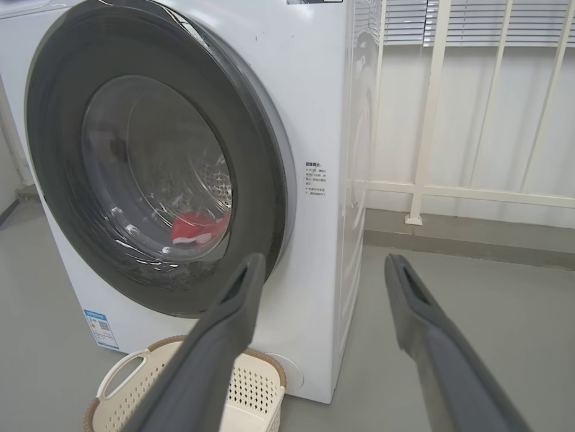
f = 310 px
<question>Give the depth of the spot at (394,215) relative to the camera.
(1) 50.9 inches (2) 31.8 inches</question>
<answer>(1)</answer>
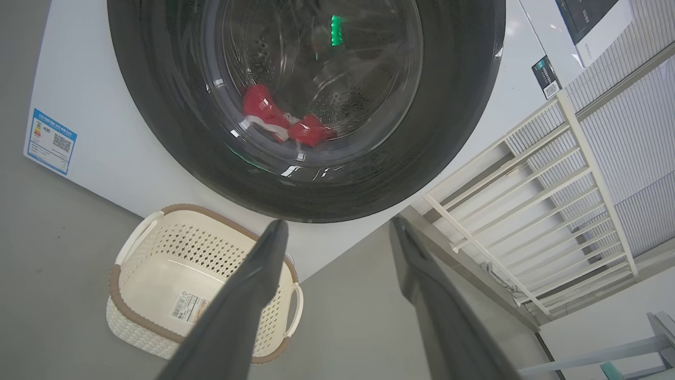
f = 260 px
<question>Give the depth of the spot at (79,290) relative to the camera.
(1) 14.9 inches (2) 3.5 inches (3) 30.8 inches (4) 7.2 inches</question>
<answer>(1)</answer>
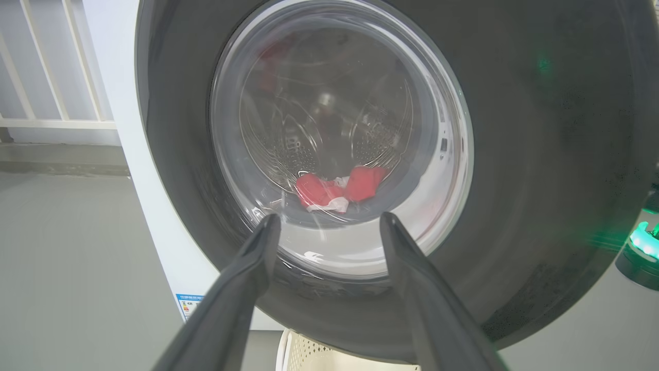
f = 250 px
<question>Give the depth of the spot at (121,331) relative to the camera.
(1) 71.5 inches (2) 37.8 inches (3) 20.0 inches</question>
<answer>(3)</answer>
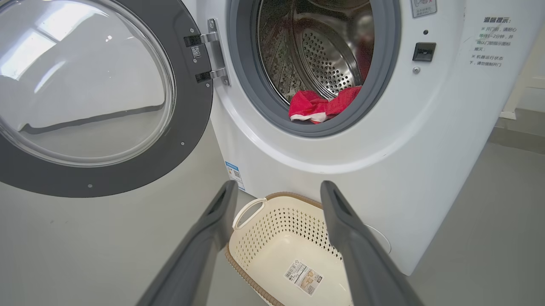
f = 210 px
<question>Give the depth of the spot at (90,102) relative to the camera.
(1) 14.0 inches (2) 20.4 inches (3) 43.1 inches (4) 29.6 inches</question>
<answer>(1)</answer>
